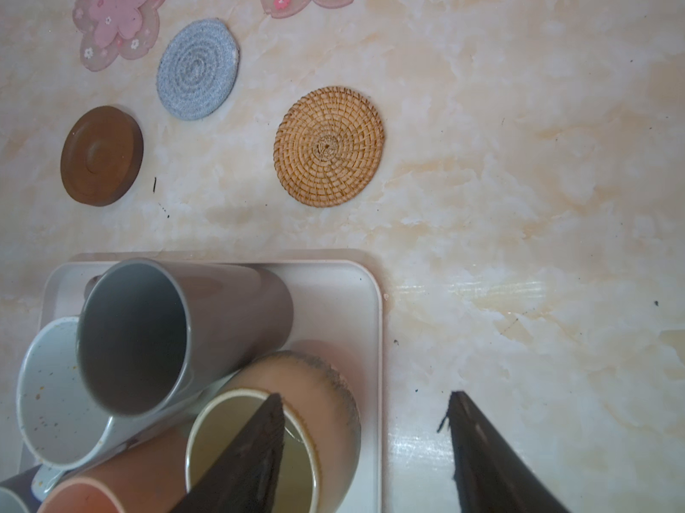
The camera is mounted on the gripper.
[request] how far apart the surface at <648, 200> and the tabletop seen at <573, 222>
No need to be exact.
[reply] around 5cm
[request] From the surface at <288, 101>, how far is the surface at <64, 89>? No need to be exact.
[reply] around 33cm
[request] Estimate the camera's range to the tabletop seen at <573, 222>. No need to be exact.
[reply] around 20cm
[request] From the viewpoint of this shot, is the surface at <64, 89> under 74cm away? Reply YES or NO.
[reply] YES
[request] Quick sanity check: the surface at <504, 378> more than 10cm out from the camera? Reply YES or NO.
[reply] YES
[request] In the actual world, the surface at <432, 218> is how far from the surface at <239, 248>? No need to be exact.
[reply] around 19cm
